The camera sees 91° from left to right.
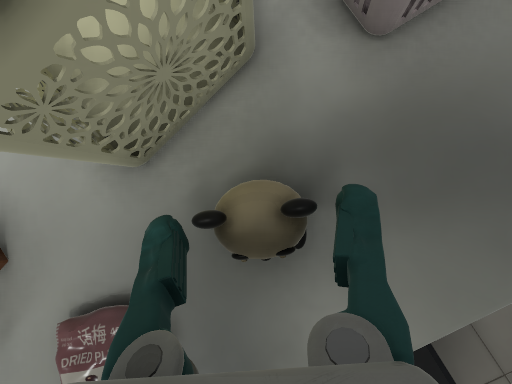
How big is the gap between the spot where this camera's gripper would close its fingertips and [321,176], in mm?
72

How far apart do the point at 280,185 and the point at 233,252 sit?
37mm

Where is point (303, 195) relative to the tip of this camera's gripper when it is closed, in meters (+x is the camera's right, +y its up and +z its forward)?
(0.032, 0.010, 0.052)

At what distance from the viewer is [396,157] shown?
0.550ft

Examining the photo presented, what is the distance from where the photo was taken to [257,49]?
0.19 meters

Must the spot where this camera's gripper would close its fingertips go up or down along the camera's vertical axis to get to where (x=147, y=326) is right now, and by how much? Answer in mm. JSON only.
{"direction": "down", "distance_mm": 28}

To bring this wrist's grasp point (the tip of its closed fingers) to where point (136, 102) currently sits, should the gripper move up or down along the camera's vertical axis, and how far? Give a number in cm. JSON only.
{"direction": "up", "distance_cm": 6.2}

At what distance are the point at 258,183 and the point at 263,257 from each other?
3.3 cm

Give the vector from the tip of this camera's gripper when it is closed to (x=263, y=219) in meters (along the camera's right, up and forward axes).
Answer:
(0.002, 0.001, -0.019)

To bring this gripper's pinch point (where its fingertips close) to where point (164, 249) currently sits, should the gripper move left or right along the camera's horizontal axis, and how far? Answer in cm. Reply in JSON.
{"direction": "left", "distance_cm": 3.8}

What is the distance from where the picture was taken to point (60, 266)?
200mm

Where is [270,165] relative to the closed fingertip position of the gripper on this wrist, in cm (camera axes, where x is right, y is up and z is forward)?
(1.0, 3.2, 5.9)

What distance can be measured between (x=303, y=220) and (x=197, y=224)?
0.04 m

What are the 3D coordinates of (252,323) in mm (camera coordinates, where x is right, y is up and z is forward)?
(-2, -89, 171)

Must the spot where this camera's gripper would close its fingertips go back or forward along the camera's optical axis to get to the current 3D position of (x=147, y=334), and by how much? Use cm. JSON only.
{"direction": "back", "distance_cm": 5.1}

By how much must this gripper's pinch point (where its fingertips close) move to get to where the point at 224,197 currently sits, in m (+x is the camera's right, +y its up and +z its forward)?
(-0.015, 0.010, -0.007)

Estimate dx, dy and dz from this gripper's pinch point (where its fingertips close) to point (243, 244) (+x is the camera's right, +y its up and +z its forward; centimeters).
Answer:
(-0.6, -1.0, -1.5)

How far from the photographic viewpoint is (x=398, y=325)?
0.06 meters

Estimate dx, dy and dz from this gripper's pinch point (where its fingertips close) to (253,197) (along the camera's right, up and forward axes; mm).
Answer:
(-2, 10, -15)

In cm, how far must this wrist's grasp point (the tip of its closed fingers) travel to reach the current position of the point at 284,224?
2.1
